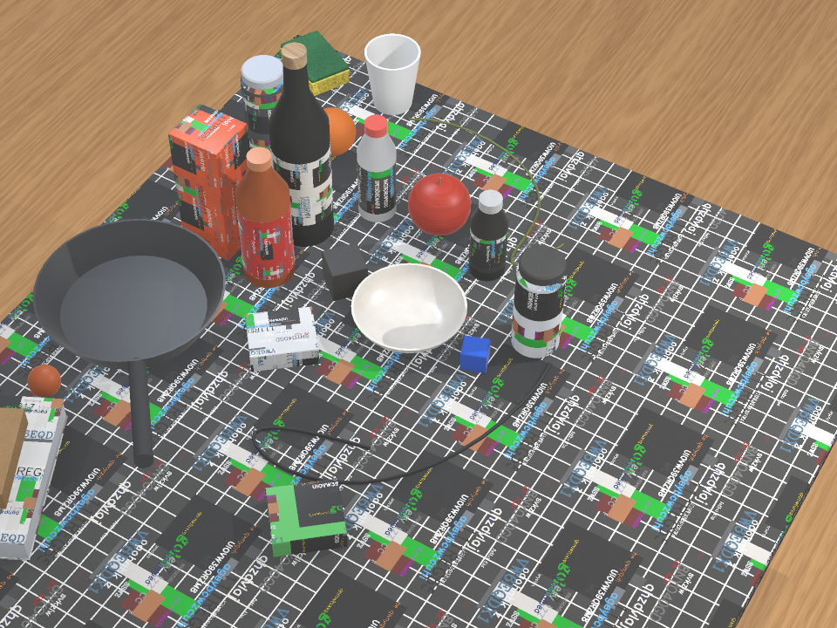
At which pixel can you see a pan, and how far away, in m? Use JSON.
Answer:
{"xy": [130, 302], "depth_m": 2.036}

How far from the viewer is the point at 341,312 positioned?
2033 mm

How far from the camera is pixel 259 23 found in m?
3.718

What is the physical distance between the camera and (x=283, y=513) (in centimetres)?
179.9

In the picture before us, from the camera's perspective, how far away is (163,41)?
3672 mm

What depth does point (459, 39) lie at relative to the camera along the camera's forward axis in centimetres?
368.4

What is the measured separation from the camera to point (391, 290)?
6.703 feet

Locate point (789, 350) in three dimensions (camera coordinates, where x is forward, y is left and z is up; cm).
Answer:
(199.8, -46.4, -4.5)

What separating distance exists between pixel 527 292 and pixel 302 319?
290 mm

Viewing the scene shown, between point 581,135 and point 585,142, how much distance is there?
0.023 m

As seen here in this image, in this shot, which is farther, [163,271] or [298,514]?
[163,271]

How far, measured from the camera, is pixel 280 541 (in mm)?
1775

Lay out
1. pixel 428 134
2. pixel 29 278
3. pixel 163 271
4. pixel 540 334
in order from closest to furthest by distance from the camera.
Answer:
1. pixel 540 334
2. pixel 163 271
3. pixel 428 134
4. pixel 29 278

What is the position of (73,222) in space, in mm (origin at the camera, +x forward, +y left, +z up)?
(3291, 711, 188)

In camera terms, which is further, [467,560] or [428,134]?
[428,134]

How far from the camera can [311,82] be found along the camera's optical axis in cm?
228.1

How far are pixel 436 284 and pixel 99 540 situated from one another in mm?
536

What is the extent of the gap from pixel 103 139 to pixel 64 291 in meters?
1.474
